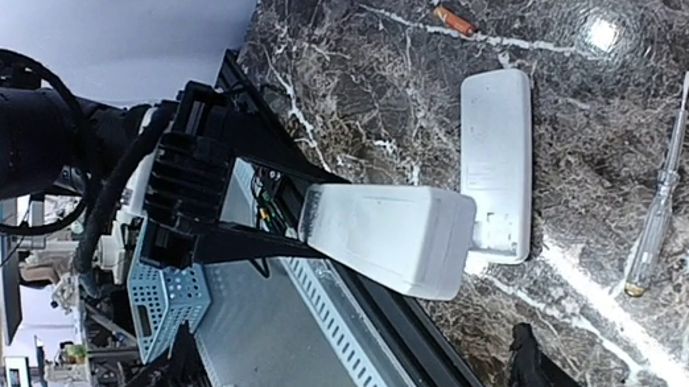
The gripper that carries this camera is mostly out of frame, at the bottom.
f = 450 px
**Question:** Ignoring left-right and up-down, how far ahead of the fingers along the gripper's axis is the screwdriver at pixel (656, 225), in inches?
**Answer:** Still 4 in.

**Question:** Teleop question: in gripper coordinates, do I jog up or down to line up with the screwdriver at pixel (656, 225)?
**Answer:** Shift down.

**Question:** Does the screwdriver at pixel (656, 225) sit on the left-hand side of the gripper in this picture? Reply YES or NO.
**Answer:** NO

